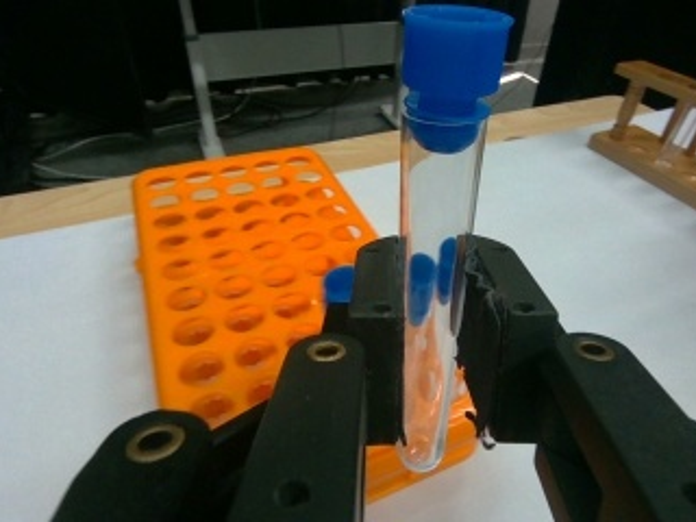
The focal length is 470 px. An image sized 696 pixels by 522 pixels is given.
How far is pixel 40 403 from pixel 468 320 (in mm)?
240

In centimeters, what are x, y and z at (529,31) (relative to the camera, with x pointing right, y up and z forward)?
(100.1, 126.3, 251.4)

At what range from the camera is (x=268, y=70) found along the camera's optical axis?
5.526ft

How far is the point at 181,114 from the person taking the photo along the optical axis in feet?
6.53

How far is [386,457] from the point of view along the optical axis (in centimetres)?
17.3

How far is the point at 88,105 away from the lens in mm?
1617

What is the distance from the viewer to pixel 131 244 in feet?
1.12

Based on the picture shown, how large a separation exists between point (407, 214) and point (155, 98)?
2208mm

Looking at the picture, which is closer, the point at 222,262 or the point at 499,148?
the point at 222,262

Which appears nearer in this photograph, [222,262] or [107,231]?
[222,262]

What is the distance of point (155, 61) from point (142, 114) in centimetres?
53.5

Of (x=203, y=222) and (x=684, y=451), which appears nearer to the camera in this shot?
(x=684, y=451)

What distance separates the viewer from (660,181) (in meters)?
0.41

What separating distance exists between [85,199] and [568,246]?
1.299 ft

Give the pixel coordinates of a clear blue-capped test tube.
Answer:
(438, 218)

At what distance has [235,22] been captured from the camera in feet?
5.77

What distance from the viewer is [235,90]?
2.11 meters

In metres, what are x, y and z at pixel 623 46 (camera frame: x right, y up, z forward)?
(0.730, 0.569, 1.189)
